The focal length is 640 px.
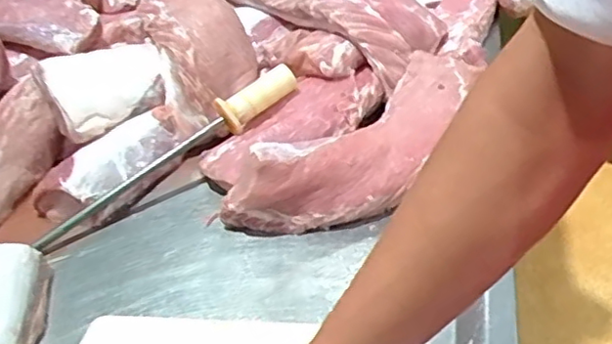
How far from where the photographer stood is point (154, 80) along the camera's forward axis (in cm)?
82.5

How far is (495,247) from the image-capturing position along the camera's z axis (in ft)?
1.106

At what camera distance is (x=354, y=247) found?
66.5 centimetres

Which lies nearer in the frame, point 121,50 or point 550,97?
point 550,97

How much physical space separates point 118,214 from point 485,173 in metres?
0.535

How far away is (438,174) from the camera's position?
334 mm

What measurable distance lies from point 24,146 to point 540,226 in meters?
0.674

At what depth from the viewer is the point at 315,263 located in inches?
25.63

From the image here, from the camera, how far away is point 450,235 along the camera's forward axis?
33.0 centimetres

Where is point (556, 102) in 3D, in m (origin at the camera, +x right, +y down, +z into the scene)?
(0.125, -0.035, 0.317)

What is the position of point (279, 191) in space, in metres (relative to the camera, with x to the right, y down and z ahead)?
(-0.028, 0.020, 0.671)

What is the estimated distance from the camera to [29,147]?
0.810m

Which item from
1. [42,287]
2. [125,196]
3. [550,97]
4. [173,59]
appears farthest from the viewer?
[173,59]

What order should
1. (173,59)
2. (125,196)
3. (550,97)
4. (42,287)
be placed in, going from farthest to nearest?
(173,59) → (125,196) → (42,287) → (550,97)

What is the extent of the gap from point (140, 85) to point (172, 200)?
0.528ft

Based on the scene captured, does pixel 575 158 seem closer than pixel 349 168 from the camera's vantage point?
Yes

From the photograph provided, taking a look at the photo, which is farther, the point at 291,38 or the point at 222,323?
the point at 291,38

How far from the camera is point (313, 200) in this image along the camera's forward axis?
676 mm

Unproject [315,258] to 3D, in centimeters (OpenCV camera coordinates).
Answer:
(1.0, 9.0, 65.8)

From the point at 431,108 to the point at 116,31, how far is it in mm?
492

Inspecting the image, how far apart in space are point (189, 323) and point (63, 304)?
157mm

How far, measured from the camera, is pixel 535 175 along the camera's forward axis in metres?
0.326

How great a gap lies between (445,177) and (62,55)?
0.679 meters
